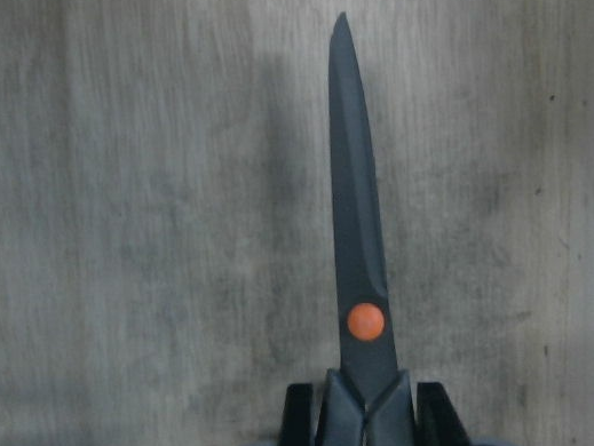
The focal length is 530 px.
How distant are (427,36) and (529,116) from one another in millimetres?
42

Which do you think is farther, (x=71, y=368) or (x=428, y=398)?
(x=71, y=368)

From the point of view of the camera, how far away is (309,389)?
15.5cm

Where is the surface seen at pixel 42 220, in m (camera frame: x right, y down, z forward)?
(-0.073, -0.001, 0.157)

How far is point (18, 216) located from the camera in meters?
0.156

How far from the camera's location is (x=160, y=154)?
6.19 inches

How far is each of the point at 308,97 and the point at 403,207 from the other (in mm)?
45

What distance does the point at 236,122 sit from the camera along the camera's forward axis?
158 millimetres

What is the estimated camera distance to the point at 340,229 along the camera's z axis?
0.147 m

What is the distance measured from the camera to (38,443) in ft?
0.547

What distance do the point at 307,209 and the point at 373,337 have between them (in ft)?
0.143

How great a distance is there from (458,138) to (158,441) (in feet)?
0.441

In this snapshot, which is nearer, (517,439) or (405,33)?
(405,33)

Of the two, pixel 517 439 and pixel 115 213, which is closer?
pixel 115 213

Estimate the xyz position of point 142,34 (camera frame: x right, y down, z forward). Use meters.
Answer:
(-0.044, -0.053, 0.152)

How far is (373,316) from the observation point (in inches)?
5.74

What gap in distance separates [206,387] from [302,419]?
1.75 inches

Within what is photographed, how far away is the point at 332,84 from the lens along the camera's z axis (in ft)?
0.467

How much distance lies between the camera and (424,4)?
15.8 centimetres

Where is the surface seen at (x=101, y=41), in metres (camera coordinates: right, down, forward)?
(-0.055, -0.051, 0.152)

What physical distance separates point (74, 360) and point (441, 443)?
109 millimetres
